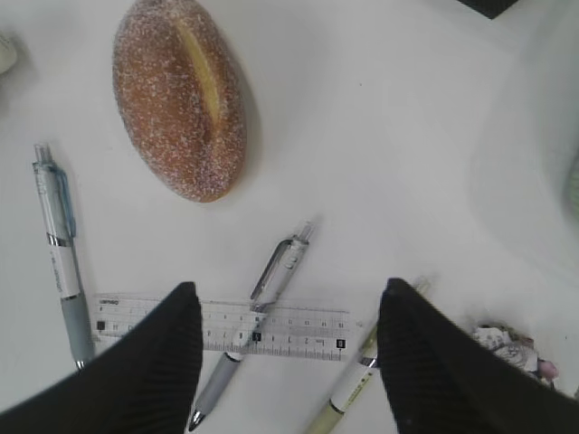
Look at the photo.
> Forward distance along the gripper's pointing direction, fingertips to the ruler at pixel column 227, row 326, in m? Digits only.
0.116
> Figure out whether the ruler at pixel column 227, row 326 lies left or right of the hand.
left
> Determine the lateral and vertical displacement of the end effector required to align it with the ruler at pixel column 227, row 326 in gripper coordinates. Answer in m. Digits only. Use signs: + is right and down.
(-0.034, 0.110)
